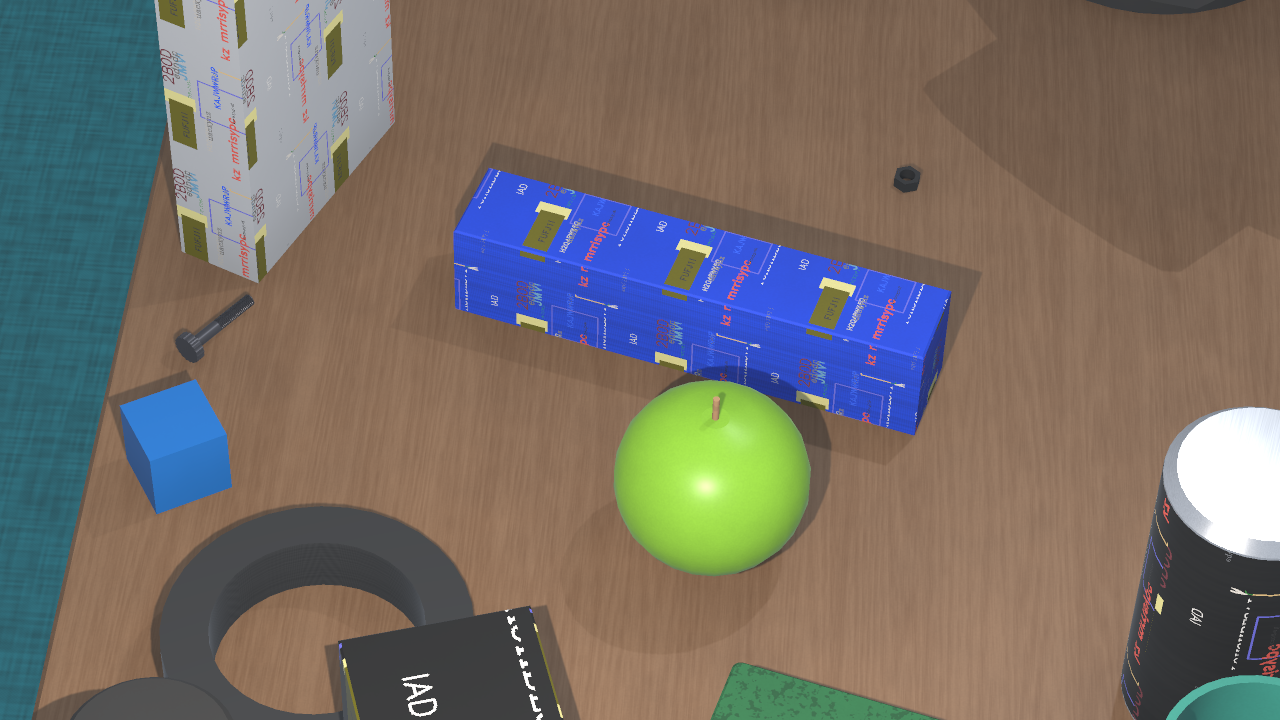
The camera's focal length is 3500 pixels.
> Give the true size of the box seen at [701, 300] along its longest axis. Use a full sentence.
The estimate for the length of the box seen at [701, 300] is 0.6 feet.
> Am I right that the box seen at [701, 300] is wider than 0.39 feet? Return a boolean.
false
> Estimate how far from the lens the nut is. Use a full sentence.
From where the picture was taken, the nut is about 4.6 feet away.
